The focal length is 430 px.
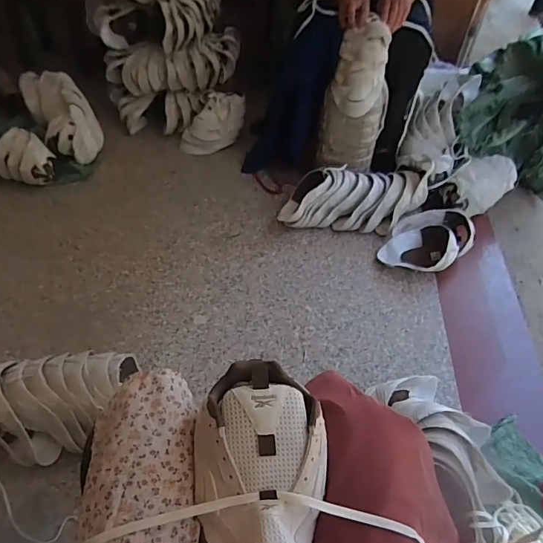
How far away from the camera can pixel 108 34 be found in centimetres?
168.0

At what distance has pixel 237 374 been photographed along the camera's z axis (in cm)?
43.5

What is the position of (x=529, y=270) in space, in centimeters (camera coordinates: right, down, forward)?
(77.8, 0.9, 136.2)

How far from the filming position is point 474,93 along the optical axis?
5.406 feet

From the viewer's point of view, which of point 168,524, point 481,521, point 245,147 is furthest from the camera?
point 245,147

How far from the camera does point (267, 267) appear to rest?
1.259 meters

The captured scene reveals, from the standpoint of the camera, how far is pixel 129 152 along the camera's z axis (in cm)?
167.6

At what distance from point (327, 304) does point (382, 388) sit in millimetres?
356

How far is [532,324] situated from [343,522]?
40.56 inches

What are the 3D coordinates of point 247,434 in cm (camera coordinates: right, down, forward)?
(-2.2, 14.8, 36.9)

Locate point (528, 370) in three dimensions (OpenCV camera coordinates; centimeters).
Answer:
(64.7, 25.6, 108.7)

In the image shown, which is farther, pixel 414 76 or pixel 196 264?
pixel 414 76

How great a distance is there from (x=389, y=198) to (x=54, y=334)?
101.7cm

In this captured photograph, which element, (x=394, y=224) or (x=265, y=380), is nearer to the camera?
(x=265, y=380)

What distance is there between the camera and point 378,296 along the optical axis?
1201 millimetres

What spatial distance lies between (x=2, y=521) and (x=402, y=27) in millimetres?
1581

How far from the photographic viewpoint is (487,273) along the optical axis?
1350mm

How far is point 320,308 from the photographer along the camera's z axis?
1155 millimetres

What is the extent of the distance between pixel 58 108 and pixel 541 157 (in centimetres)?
165.2

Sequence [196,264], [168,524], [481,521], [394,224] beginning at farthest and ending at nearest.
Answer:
1. [394,224]
2. [196,264]
3. [481,521]
4. [168,524]

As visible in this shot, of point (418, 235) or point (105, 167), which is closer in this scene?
point (418, 235)

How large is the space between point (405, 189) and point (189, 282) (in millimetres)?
708

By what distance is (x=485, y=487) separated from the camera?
79.3 centimetres
